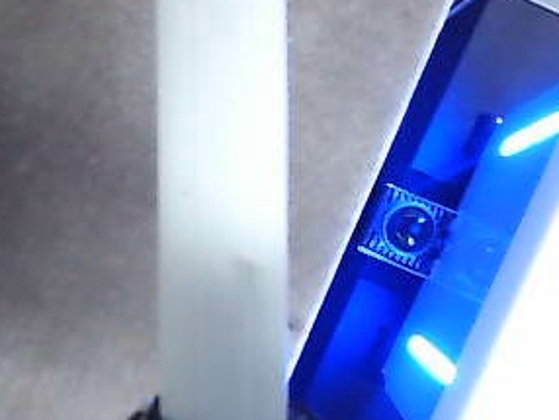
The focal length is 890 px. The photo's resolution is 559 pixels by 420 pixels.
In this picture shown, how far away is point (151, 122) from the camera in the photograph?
243 millimetres

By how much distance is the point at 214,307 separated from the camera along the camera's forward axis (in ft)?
0.372

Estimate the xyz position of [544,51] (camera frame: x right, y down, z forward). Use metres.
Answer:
(0.271, -0.162, 0.944)

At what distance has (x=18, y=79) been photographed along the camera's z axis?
0.238m

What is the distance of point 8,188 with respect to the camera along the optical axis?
0.237 meters

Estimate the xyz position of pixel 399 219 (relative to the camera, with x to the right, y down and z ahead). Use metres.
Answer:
(0.120, 0.010, 0.899)

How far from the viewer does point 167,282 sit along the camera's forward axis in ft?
0.375

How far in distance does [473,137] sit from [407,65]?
2.303ft

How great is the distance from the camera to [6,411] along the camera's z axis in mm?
236

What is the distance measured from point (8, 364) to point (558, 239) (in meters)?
0.156

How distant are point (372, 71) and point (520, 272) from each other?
71 millimetres

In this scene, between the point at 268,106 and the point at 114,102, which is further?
the point at 114,102

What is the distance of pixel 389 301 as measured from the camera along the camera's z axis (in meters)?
0.906

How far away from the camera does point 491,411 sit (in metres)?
0.251

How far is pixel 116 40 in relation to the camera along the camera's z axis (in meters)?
0.242

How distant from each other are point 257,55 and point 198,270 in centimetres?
2.8

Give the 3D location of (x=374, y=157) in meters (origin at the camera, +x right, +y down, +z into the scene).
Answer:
(0.026, -0.015, 0.249)

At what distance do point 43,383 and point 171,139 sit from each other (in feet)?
0.475
